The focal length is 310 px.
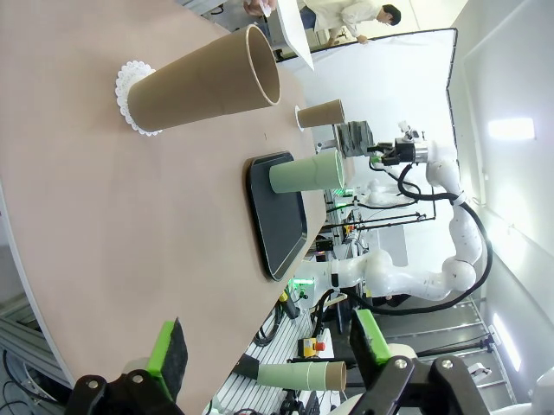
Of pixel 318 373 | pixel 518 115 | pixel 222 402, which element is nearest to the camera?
pixel 222 402

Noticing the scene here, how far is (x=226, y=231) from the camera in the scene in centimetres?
49.8

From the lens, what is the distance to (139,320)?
0.296 metres

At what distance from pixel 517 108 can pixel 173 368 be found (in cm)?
350.3

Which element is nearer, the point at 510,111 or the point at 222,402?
the point at 222,402

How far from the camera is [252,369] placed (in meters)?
0.780

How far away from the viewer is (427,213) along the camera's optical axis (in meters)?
2.914

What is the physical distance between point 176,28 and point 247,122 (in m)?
0.260

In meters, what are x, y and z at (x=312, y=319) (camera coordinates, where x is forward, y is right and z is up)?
(1.430, 0.178, -0.517)

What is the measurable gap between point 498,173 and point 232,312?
3825 millimetres

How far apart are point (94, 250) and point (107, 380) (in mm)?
127

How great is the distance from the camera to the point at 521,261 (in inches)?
103.88

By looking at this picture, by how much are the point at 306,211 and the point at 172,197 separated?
25.29 inches

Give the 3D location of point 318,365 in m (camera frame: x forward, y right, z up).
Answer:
(0.779, 0.116, -0.420)

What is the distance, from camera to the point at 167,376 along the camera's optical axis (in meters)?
0.096

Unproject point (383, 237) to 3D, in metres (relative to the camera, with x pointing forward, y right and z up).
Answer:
(2.765, 0.987, -0.241)

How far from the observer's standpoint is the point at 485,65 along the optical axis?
2786mm

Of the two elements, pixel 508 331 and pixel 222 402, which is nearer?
pixel 222 402

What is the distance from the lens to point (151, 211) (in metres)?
0.340

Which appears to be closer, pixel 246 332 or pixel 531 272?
pixel 246 332

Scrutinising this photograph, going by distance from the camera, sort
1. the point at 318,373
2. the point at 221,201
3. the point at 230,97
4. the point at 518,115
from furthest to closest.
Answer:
the point at 518,115 > the point at 318,373 > the point at 221,201 > the point at 230,97

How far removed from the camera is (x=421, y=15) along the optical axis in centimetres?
341.6

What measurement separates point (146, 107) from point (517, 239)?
147.88 inches
